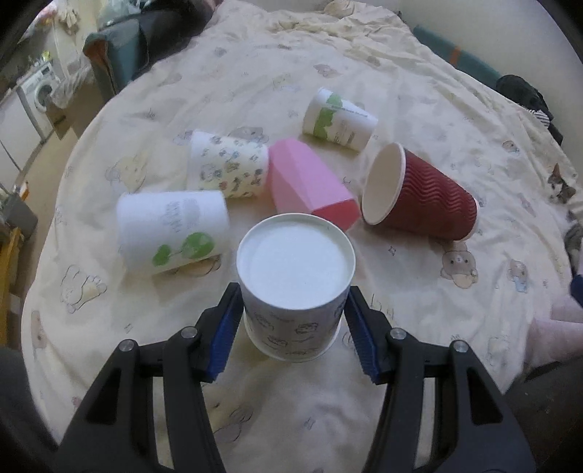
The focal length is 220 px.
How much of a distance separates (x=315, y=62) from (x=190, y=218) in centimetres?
49.5

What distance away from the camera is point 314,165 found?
0.182 m

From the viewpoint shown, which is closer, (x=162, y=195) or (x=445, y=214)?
(x=162, y=195)

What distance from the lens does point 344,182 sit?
0.806ft

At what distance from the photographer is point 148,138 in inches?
9.46

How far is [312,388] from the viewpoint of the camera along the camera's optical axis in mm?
136

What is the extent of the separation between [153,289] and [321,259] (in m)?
0.151

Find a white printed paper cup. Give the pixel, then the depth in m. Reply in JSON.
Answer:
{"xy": [294, 283], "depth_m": 0.088}

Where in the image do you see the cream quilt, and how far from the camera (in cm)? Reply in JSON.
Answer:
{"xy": [401, 91], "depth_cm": 36.4}

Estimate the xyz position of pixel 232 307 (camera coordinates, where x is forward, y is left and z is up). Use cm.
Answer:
(9.6, 2.8, -3.4)

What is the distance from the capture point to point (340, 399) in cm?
13.1

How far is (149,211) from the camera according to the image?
129mm

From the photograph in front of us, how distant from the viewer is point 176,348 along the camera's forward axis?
2.51 inches

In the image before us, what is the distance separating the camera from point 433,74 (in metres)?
0.487

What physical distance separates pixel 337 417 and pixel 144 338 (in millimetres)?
155

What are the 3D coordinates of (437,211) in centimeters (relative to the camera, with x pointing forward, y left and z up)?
(17.8, -13.5, 2.1)

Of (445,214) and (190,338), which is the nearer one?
(190,338)

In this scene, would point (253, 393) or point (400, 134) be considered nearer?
point (253, 393)

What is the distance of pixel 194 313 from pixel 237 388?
6.5 centimetres
